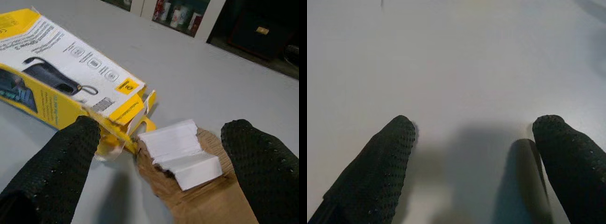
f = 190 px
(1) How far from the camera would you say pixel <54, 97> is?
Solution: 134 millimetres
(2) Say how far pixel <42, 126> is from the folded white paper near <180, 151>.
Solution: 124 millimetres
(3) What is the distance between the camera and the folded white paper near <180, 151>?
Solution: 173 millimetres
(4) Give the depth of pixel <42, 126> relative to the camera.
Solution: 164 millimetres
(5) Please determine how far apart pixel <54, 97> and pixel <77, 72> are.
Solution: 69 millimetres
